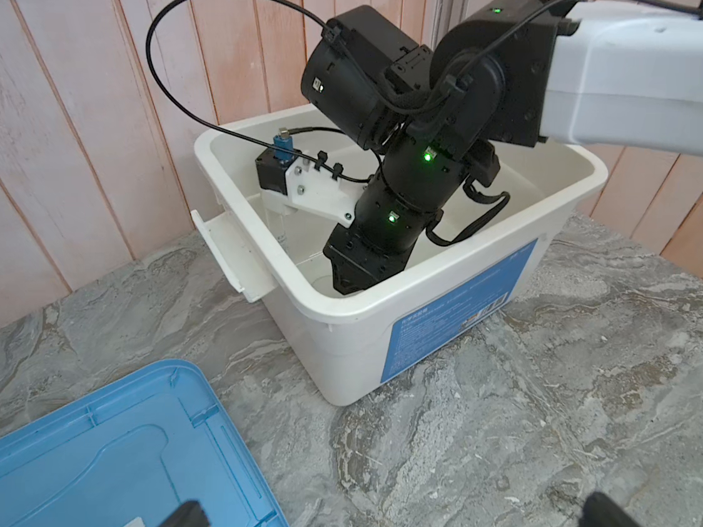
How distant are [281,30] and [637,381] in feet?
1.820

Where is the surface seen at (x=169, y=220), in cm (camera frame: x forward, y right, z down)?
(53.7, -21.7, -4.8)

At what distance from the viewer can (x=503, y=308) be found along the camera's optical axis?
48.7 cm

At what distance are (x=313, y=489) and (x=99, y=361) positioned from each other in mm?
245

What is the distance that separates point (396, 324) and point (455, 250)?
75 mm

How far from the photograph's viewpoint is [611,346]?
1.483ft

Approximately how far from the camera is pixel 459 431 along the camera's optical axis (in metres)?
0.386

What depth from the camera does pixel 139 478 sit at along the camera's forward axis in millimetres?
354

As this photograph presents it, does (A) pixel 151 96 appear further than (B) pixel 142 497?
Yes

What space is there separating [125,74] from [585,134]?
0.417 meters

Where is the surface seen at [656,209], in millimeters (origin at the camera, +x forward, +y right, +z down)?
(602, 469, -78)

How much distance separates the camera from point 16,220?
42.7cm

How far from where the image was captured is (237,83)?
51.8 cm

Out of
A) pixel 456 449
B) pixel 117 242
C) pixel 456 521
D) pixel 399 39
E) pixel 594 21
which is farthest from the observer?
pixel 117 242

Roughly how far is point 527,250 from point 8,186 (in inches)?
18.99

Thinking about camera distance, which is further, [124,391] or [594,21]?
[124,391]

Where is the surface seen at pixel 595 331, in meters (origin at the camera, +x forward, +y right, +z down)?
(0.466, 0.288, 0.076)

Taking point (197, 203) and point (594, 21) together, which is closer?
point (594, 21)

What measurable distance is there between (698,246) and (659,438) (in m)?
0.347

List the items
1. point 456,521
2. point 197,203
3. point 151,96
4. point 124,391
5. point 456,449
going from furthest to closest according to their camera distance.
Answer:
point 197,203 > point 151,96 > point 124,391 > point 456,449 > point 456,521

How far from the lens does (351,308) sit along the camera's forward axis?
26.2 cm

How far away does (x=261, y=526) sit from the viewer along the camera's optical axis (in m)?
0.327

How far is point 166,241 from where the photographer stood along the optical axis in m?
0.547
